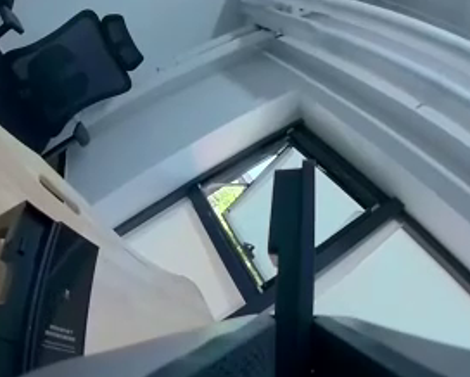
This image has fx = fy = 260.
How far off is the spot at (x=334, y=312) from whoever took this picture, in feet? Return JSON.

{"result_ft": 3.5}

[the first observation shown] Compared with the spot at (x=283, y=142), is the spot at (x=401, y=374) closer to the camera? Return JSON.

{"result": true}

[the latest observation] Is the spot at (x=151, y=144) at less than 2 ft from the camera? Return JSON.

{"result": false}

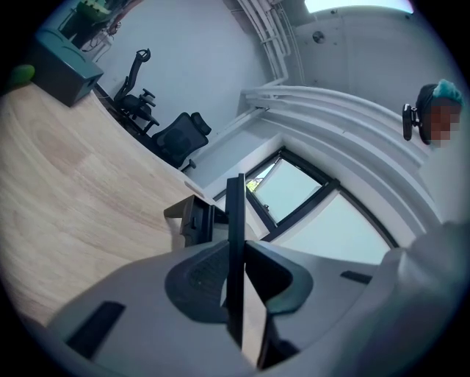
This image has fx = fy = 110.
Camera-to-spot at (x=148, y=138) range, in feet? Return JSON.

{"result_ft": 3.1}

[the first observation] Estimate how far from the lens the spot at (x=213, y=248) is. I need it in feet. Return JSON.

{"result_ft": 4.7}

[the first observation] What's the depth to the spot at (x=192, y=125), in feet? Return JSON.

{"result_ft": 5.3}

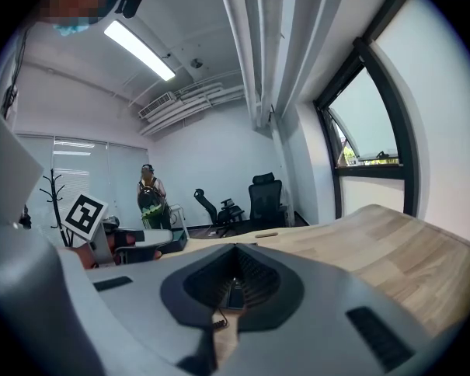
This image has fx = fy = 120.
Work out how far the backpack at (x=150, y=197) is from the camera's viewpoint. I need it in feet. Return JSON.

{"result_ft": 4.3}

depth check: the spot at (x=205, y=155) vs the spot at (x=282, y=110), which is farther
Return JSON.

{"result": "spot at (x=205, y=155)"}

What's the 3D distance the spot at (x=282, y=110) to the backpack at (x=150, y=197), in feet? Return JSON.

{"result_ft": 7.6}

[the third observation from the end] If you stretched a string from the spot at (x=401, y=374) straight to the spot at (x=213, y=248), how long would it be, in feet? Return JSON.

{"result_ft": 4.6}

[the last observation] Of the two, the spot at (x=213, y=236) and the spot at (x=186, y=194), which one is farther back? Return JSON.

{"result": "spot at (x=186, y=194)"}

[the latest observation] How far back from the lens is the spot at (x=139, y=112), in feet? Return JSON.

{"result_ft": 5.9}

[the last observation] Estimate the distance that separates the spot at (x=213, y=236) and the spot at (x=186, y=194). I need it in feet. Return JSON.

{"result_ft": 3.8}

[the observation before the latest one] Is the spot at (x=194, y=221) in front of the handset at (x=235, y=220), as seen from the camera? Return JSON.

{"result": false}

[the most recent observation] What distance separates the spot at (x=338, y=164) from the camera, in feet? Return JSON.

{"result_ft": 3.4}

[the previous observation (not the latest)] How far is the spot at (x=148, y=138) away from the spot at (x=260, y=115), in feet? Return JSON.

{"result_ft": 6.0}

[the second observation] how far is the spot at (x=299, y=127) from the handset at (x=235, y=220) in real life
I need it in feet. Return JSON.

{"result_ft": 5.4}

